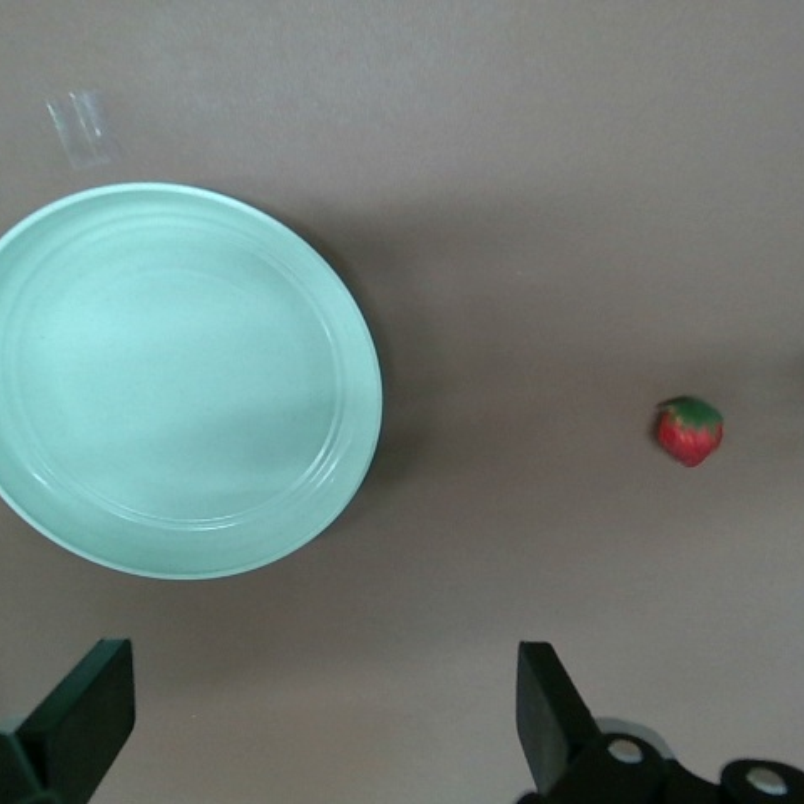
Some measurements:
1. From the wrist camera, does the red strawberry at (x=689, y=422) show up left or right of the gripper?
Right!
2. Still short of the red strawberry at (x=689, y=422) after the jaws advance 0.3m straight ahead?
no
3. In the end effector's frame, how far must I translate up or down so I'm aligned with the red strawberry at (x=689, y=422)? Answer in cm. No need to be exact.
It's 4cm up.
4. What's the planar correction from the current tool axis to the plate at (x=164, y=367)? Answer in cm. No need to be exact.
The gripper should go 9cm to the left and 7cm up.
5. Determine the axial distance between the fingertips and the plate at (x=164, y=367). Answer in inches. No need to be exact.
Approximately 6in.
